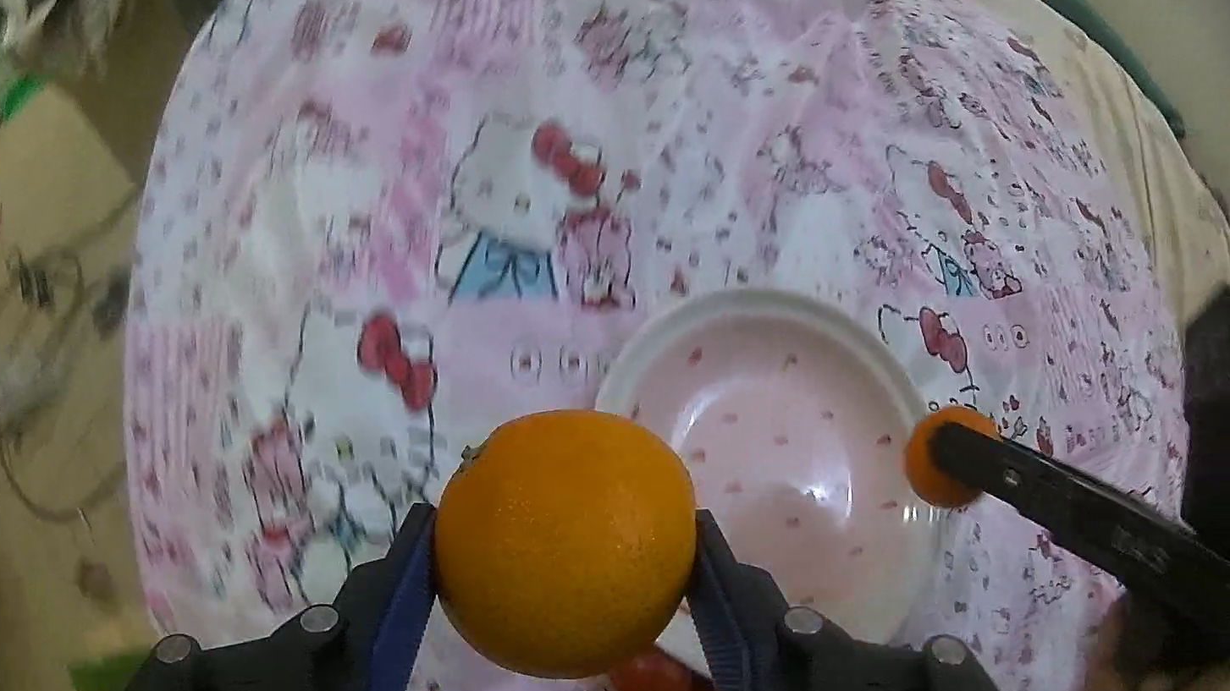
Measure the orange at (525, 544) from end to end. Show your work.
Actual span ~ 5.3 cm
Endpoints: (434, 544), (694, 544)
Span in pixels = 694 - 434 = 260 px
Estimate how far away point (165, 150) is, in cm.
22.5
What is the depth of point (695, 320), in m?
0.25
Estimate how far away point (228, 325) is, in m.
0.23
